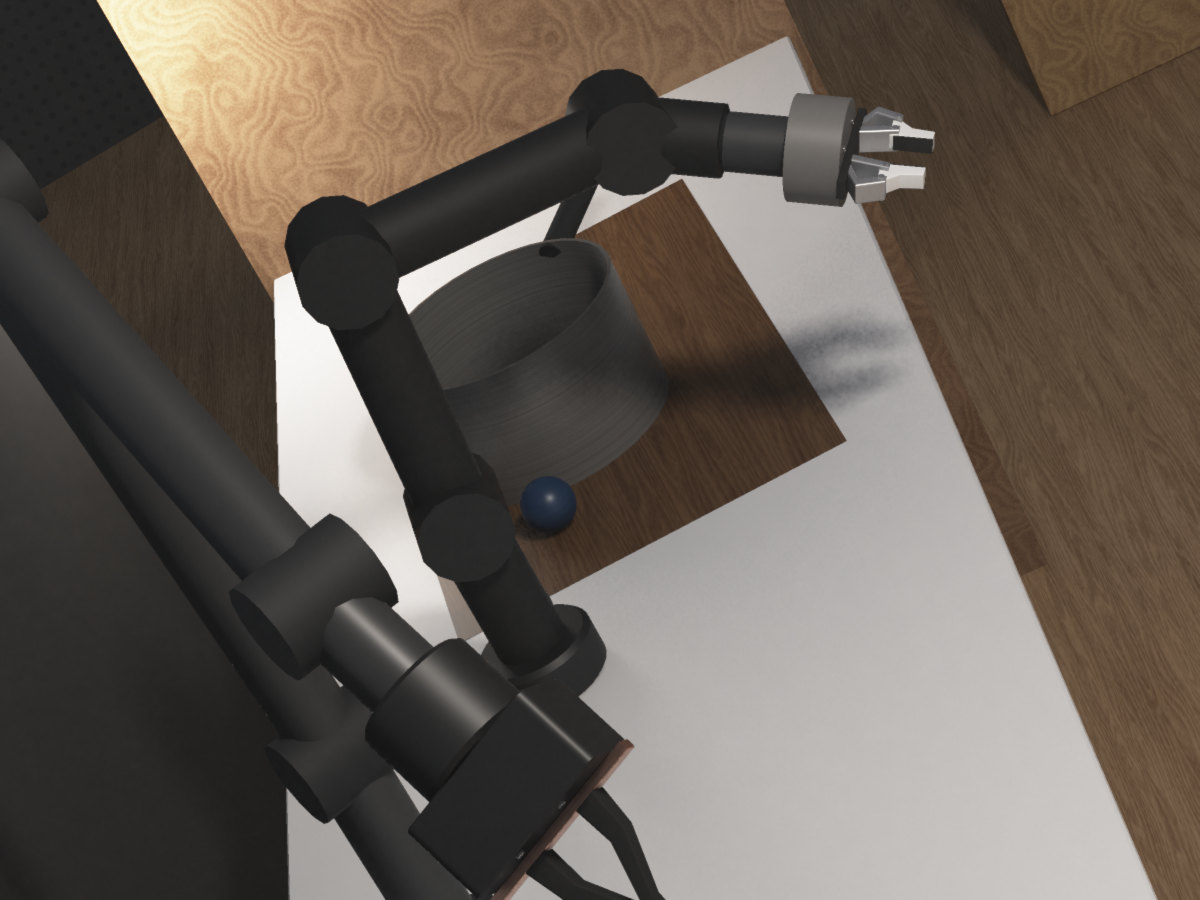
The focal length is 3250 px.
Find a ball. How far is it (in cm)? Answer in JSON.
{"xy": [548, 504], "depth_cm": 242.6}
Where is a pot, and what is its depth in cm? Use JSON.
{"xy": [559, 384], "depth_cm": 246.4}
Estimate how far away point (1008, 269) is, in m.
3.860
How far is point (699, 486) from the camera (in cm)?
241.4
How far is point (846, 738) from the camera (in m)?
2.071
